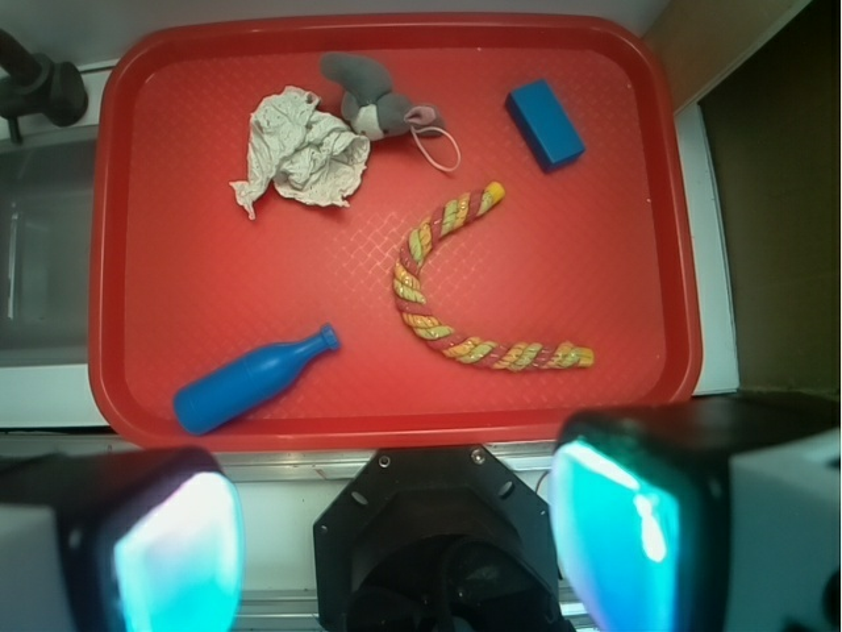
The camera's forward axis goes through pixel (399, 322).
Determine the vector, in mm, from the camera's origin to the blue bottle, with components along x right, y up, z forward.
-85, -32, 261
